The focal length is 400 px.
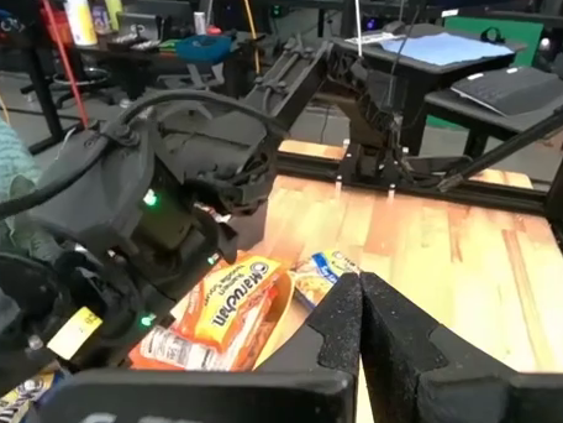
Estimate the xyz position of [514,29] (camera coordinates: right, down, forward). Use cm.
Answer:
(175.6, -137.7, 286.8)

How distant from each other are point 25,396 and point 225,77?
88.18 inches

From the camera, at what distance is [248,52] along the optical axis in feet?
7.699

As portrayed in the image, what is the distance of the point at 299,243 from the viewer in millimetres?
666

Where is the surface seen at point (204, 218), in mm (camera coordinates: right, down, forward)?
(-51, 5, 272)

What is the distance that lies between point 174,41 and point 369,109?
180.7cm

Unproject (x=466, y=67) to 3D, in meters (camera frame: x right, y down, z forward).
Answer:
(0.543, -0.424, 1.133)

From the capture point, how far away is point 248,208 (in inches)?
11.76

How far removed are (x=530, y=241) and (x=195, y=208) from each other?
0.638 metres

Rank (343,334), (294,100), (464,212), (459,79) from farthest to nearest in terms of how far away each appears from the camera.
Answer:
(459,79), (464,212), (294,100), (343,334)

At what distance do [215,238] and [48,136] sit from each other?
3145 millimetres

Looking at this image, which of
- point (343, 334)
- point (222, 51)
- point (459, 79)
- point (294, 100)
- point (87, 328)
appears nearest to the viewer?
point (343, 334)

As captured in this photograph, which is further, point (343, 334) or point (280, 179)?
point (280, 179)

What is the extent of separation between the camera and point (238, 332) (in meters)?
0.417

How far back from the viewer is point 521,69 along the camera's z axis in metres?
1.219

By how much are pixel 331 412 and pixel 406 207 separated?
0.760m

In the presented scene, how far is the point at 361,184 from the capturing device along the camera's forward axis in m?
0.802

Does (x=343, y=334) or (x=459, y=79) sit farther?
(x=459, y=79)

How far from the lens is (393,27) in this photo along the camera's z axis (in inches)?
56.49

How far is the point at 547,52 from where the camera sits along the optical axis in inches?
120.70

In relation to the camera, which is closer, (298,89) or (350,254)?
(298,89)

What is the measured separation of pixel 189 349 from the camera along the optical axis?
41.4 centimetres

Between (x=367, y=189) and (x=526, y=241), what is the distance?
0.310 metres
